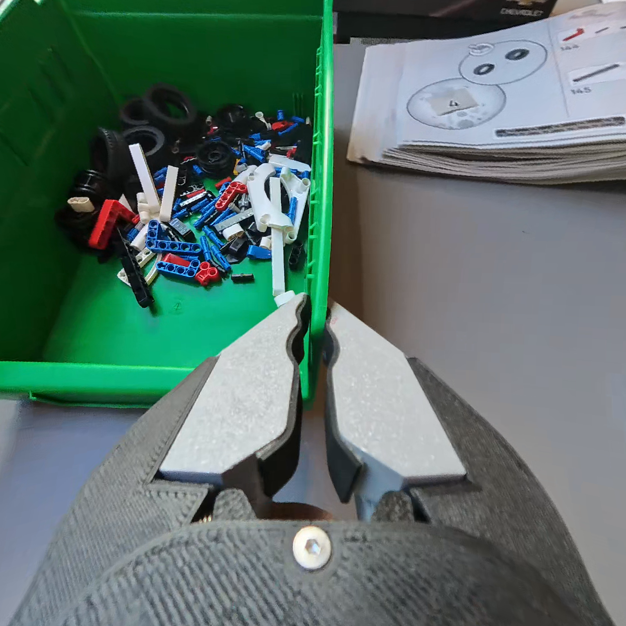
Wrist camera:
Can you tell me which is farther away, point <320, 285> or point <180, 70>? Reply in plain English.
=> As for point <320, 285> and point <180, 70>, the farther away is point <180, 70>.
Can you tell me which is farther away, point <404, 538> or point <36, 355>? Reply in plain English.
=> As for point <404, 538> and point <36, 355>, the farther away is point <36, 355>.
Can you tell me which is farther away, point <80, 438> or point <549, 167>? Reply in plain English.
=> As for point <80, 438> and point <549, 167>, the farther away is point <549, 167>.
